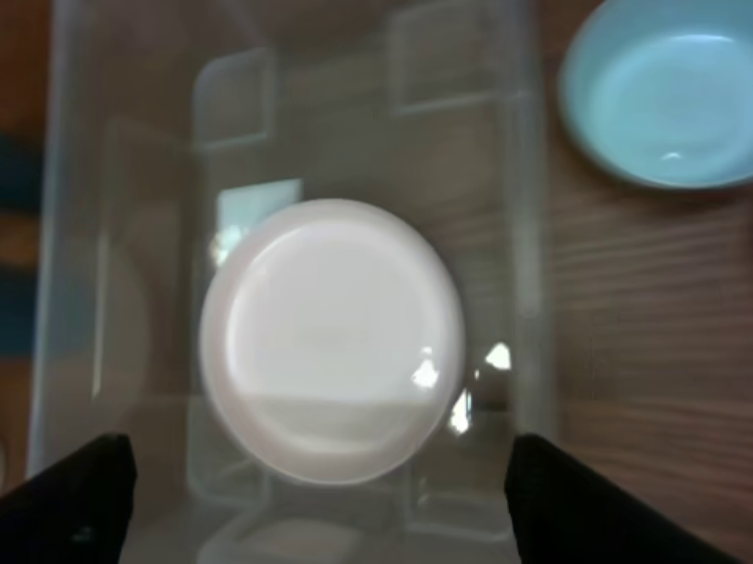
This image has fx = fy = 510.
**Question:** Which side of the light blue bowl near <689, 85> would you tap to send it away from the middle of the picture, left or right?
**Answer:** Left.

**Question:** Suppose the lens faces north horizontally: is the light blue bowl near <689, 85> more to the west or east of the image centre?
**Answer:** East.

